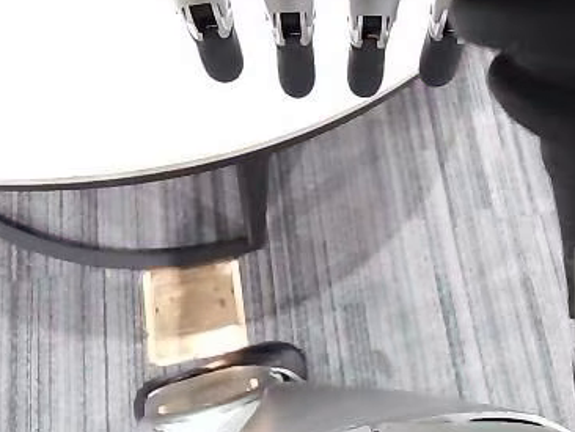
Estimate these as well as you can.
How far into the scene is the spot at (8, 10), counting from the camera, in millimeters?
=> Estimated at 294mm.
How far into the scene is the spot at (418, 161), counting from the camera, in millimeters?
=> Estimated at 649mm.
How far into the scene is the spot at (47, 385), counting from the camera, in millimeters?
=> Estimated at 604mm.
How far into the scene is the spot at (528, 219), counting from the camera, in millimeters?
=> Estimated at 635mm.
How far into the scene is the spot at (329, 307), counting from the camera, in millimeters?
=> Estimated at 603mm.
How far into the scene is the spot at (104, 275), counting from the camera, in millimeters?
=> Estimated at 637mm.
